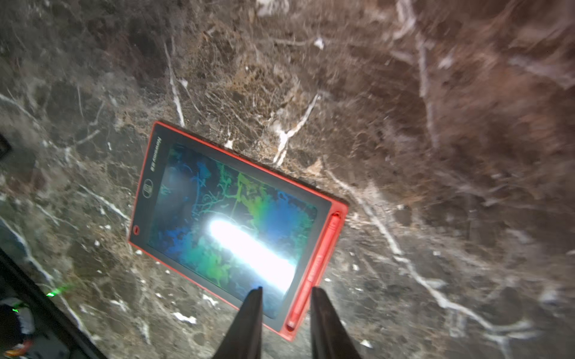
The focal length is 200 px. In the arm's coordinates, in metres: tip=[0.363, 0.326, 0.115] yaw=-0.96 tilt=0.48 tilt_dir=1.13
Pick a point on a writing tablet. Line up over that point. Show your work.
Writing tablet: at (233, 198)
Going straight down, the gripper lands at: (312, 235)
Error right in the picture: about -0.081 m
Error up in the picture: about 0.030 m
Picture right, in the arm's axes = (cos(yaw), sin(yaw)) = (cos(-0.96), sin(-0.96)) = (0.574, -0.819)
Picture up, in the arm's axes = (-sin(yaw), cos(yaw)) = (0.819, 0.574)
Move = error right * picture right + error up * picture up = -0.081 * (0.574, -0.819) + 0.030 * (0.819, 0.574) = (-0.022, 0.084) m
Goal = tip + move = (0.363, 0.326) + (-0.022, 0.084) = (0.341, 0.410) m
Length of the move = sqrt((-0.022)^2 + 0.084^2) = 0.087 m
Lined up to begin with (within 0.02 m)? 0.087 >= 0.02, so no
